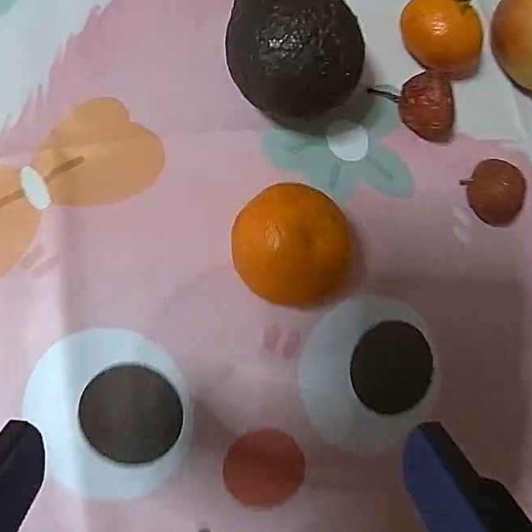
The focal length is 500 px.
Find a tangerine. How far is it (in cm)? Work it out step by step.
Pixel: (290, 238)
Endpoints: (292, 182), (292, 304)
Apparent size = 304 - 182 = 122 px
Physical size: about 4.4 cm
Distance = focal length * physical size / apparent size = 500 * 4.4 / 122 = 18.0 cm
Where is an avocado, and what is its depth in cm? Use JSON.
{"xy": [294, 42], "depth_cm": 16.2}
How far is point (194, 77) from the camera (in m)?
0.209
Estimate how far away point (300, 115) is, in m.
0.183
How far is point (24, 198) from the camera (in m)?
0.194
